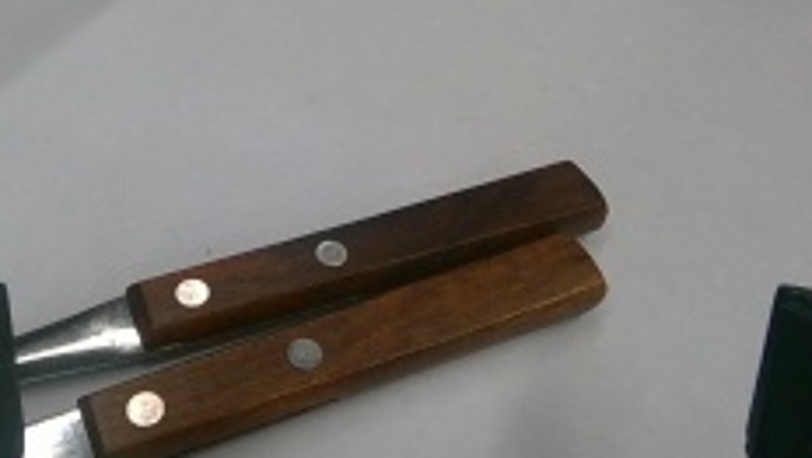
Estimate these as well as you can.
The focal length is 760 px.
Q: I'm curious how long the wooden handle at <162, 414> is. I need it in meters. Answer in JSON.
A: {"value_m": 0.098}
Q: Work out how far the wooden handle at <162, 414> is from the camera's viewpoint. I need it in meters. Answer in JSON.
A: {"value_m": 0.122}
Q: Before I do anything, I need to know how wide the wooden handle at <162, 414> is. I need it in meters. Answer in JSON.
A: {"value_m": 0.014}
